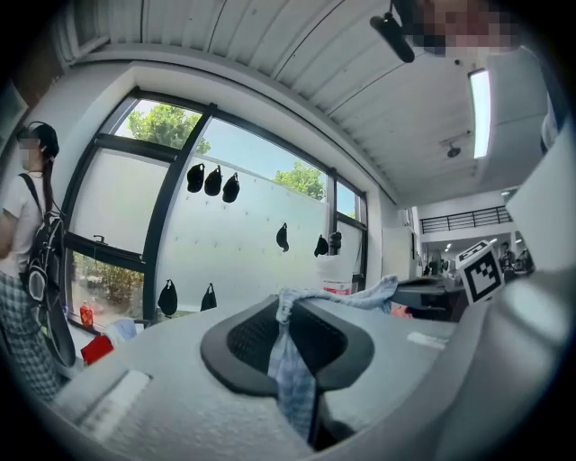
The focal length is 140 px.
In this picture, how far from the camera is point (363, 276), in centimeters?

197 cm

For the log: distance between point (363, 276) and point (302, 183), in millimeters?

1747 mm

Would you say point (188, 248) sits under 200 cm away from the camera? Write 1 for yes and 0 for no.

1

